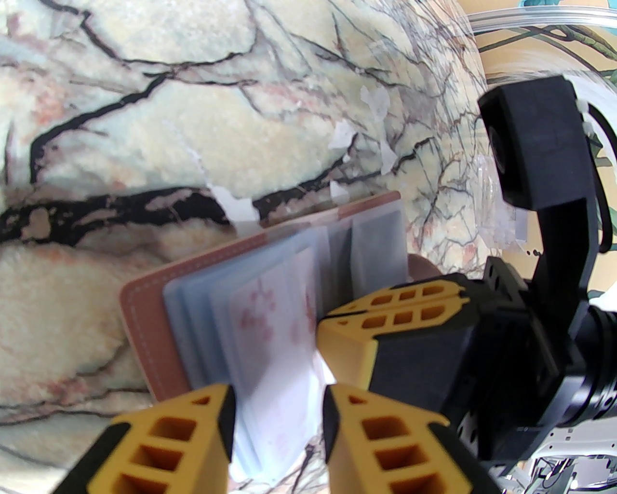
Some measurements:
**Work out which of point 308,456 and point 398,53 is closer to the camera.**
Point 308,456, I think.

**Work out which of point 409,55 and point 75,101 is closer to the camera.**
Point 75,101, I think.

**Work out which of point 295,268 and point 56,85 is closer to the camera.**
Point 56,85, I think.

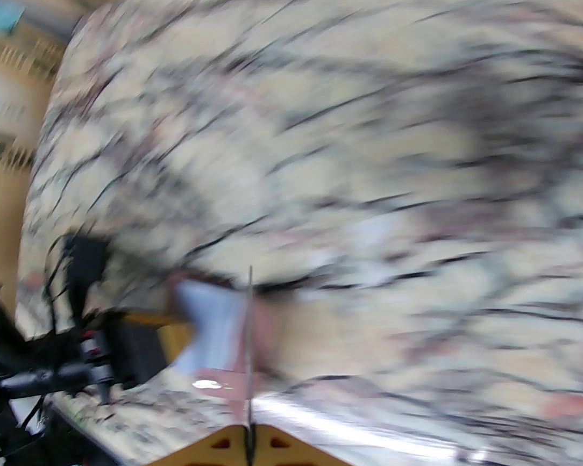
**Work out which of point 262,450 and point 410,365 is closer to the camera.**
Point 262,450, I think.

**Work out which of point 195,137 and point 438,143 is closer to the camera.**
Point 438,143, I think.

